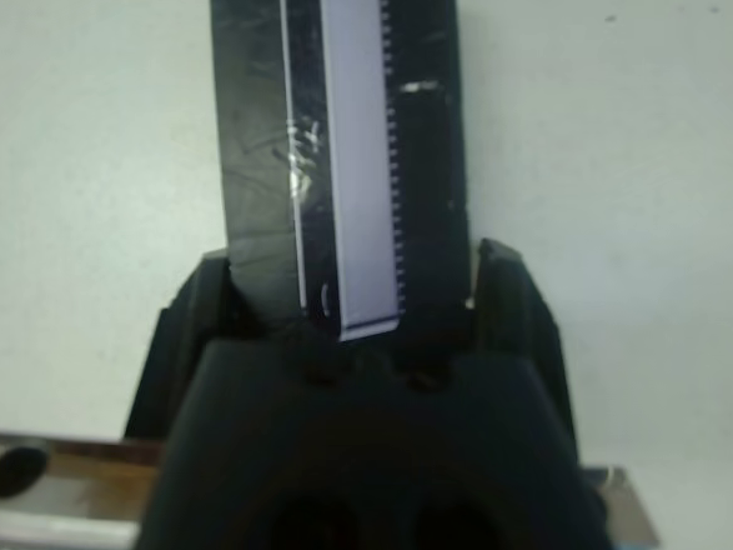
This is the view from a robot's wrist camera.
How far off is the spot at pixel (497, 20) from whoever took this picture?
Answer:
111 millimetres
What depth does the camera see the spot at pixel (662, 155) at?
Answer:
111 millimetres
Estimate how far from the lens the spot at pixel (689, 279) is.
Answer:
111 millimetres
